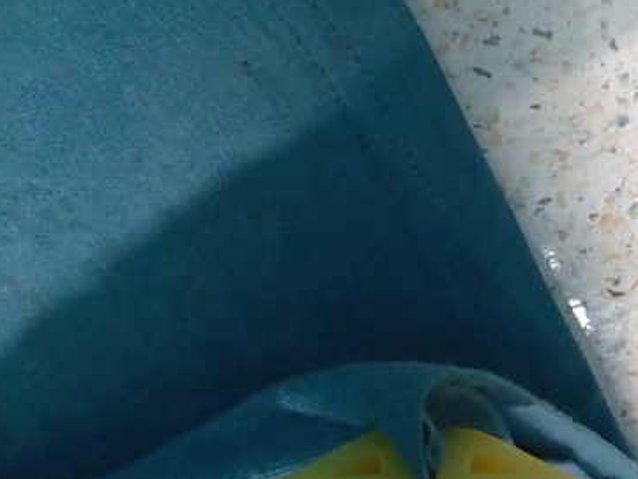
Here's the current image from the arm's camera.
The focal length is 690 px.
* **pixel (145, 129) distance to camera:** 0.127 m
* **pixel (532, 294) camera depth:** 0.129 m
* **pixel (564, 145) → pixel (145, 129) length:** 0.074 m
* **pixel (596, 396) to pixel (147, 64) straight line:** 0.107 m
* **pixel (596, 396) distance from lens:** 0.137 m
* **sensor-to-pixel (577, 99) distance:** 0.115 m
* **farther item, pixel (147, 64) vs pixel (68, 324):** Pixel (68, 324)
